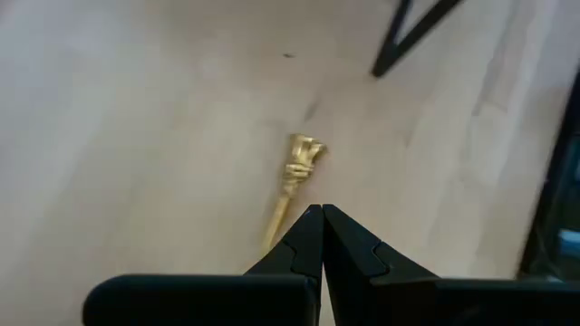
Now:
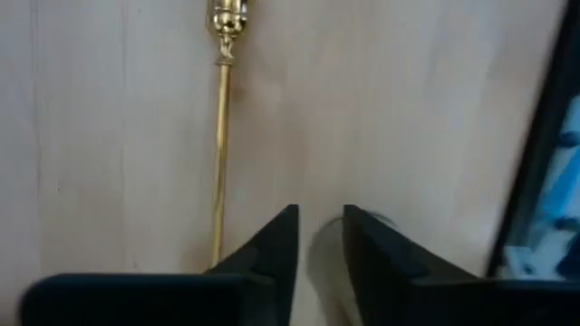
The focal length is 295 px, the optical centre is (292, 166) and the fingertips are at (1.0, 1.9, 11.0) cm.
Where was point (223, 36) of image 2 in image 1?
[291, 179]
